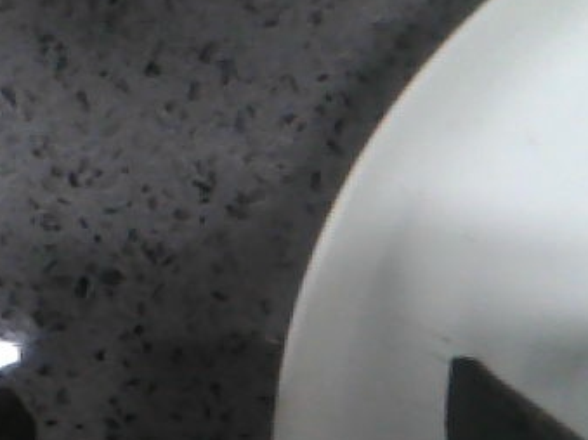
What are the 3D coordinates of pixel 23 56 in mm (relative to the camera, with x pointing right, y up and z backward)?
(-44, 26, -136)

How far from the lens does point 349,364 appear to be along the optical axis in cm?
13.4

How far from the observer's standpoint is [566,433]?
9.8cm

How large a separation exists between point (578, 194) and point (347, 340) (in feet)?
0.144

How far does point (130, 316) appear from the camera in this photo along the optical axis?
137 millimetres

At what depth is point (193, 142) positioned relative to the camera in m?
0.138

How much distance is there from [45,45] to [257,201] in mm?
42

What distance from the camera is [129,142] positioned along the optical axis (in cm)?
13.7

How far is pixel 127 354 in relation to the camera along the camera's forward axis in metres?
0.137

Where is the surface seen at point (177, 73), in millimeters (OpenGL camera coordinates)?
(-19, 24, -138)

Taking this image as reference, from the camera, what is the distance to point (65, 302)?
137 mm

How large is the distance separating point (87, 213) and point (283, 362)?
40 mm

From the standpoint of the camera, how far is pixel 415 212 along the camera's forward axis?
133 mm

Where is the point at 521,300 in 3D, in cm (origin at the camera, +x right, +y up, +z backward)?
(3.6, -1.3, -14.0)

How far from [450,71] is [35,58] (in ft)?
0.214

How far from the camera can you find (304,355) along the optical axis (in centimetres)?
13.1

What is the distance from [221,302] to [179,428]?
0.022m
